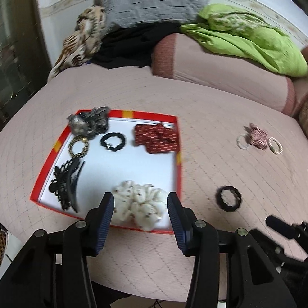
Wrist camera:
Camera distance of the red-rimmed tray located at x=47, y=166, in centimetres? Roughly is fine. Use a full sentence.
The scene depth at the red-rimmed tray located at x=47, y=166 is 24 cm.

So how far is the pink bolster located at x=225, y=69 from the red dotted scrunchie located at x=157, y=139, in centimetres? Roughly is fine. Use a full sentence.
The pink bolster located at x=225, y=69 and the red dotted scrunchie located at x=157, y=139 are 52 cm apart.

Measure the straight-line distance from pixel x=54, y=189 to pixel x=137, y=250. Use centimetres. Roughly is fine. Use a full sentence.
The direct distance between pixel x=54, y=189 and pixel x=137, y=250 works out to 17 cm.

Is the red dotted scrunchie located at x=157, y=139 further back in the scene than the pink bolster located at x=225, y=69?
no

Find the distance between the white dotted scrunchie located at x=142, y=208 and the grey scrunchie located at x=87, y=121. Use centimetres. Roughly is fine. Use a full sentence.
distance from the white dotted scrunchie located at x=142, y=208 to the grey scrunchie located at x=87, y=121 is roughly 22 cm

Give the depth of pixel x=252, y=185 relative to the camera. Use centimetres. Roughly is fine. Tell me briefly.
The scene depth at pixel x=252, y=185 is 28 cm.

